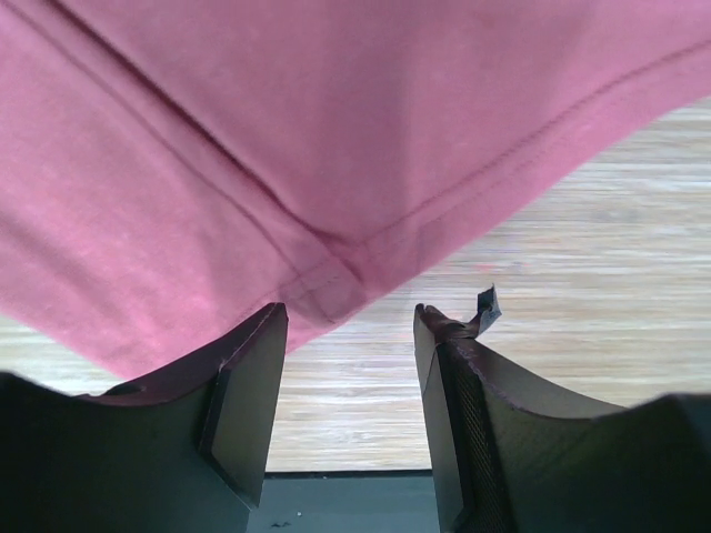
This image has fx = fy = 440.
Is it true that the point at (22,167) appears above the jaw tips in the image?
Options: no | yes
yes

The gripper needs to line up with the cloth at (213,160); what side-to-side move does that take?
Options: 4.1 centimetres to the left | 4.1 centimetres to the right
4.1 centimetres to the left

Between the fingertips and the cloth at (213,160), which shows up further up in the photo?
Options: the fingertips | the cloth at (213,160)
the cloth at (213,160)

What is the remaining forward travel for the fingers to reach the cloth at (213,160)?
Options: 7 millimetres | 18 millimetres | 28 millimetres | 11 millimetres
28 millimetres

